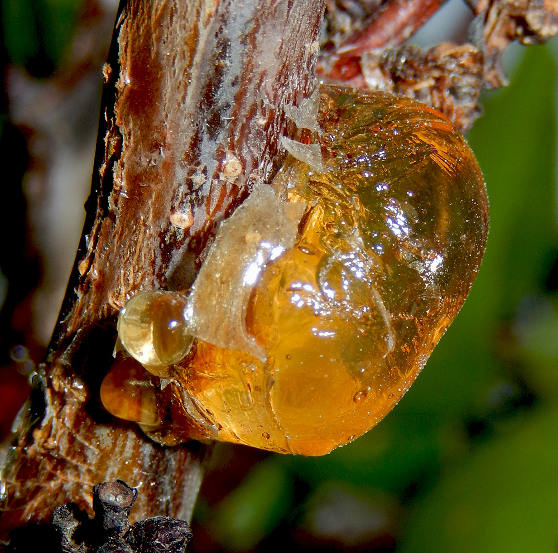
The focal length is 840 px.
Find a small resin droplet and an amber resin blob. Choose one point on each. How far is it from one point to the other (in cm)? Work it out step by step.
Small resin droplet: pixel (155, 329), depth: about 4.9 cm
Amber resin blob: pixel (322, 282), depth: about 4.9 cm
Gap across the image: about 1.0 cm
Depth gap = 4.9 - 4.9 = 0.0 cm
Distance = sqrt(gap across the image^2 + depth gap^2) = sqrt(1.0^2 + 0.0^2) = 1.0 cm
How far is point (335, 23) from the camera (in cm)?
7.2
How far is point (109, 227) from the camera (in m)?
0.054
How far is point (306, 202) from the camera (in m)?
0.051
